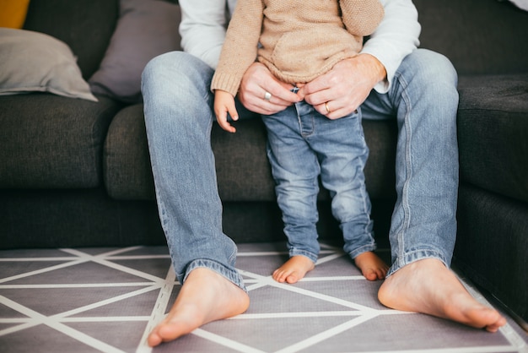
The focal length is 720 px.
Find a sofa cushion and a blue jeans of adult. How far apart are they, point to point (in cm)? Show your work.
Sofa cushion: pixel (128, 157), depth ~ 169.5 cm
Blue jeans of adult: pixel (197, 173), depth ~ 146.8 cm
Difference across the image ~ 18.6 cm
Depth difference = 169.5 - 146.8 = 22.7 cm
Distance = sqrt(difference across the image**2 + depth difference**2) = sqrt(18.6**2 + 22.7**2) = 29.3 cm
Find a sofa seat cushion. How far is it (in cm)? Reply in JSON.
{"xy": [229, 160], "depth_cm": 170.1}
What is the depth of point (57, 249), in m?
1.89
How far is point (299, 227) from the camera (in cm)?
169.7
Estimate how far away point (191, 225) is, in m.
1.45
